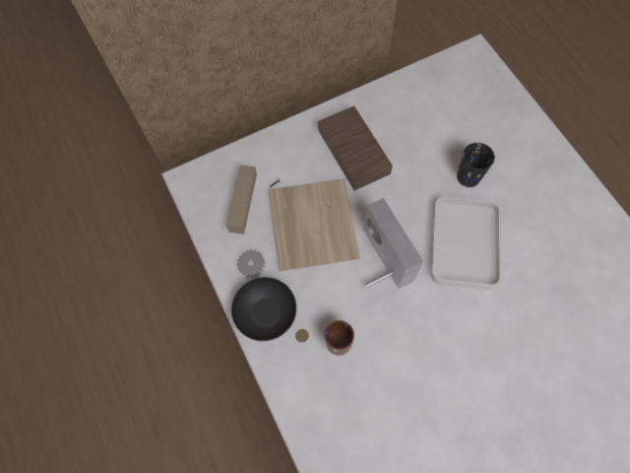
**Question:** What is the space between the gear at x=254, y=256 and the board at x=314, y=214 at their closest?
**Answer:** 20 mm

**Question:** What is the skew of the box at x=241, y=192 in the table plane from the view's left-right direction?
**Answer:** 81°

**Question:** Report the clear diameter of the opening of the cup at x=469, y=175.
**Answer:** 48 mm

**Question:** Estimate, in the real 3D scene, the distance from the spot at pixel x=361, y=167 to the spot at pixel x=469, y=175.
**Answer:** 177 mm

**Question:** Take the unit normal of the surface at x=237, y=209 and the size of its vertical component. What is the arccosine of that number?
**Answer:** 0°

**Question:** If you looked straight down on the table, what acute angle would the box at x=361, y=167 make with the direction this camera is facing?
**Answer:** 24°

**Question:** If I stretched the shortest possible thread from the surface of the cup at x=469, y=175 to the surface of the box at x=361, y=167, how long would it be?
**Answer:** 111 mm

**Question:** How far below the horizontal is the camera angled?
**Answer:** 67°

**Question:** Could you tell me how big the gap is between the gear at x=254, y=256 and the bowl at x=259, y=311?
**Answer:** 20 mm

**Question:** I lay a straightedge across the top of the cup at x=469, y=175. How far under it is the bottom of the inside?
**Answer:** 63 mm

